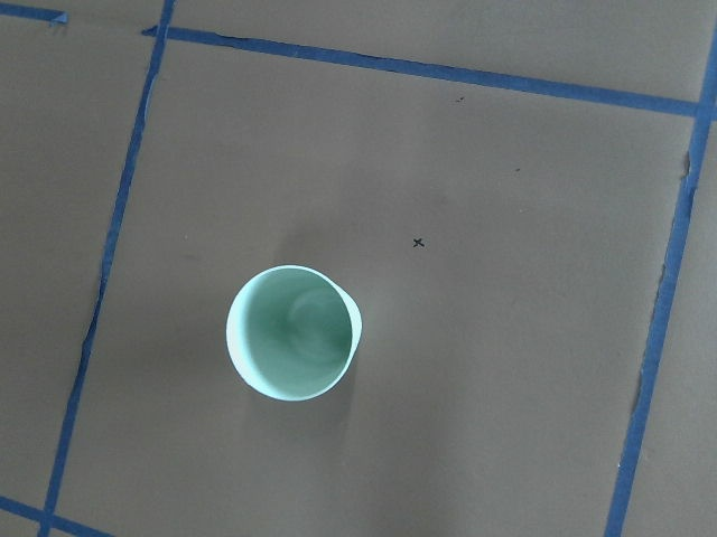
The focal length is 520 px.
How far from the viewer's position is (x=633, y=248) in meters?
0.34

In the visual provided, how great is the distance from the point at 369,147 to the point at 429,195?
5.7 centimetres

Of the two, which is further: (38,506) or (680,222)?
(38,506)

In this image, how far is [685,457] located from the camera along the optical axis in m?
0.33

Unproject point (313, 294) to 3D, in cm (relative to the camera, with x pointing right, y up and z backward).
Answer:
(-3.4, -2.0, -37.3)

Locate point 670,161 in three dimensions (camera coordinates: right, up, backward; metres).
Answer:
(0.206, 0.070, -0.343)

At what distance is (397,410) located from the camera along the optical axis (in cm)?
36.4

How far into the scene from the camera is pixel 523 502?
0.35 m

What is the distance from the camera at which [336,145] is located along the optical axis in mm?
381

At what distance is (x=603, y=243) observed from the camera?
0.35m

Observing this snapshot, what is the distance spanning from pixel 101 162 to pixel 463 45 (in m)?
0.29

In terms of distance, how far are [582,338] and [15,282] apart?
43.7cm

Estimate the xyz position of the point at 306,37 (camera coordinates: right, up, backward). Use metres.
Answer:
(-0.040, 0.173, -0.390)

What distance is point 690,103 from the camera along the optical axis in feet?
1.12

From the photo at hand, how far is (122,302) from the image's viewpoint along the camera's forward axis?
0.40 meters

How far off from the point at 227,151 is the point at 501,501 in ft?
1.04

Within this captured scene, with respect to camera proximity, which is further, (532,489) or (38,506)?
(38,506)

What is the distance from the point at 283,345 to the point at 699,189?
0.30 metres

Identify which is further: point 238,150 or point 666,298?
point 238,150

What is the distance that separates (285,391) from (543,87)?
0.27m

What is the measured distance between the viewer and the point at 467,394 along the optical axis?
357mm
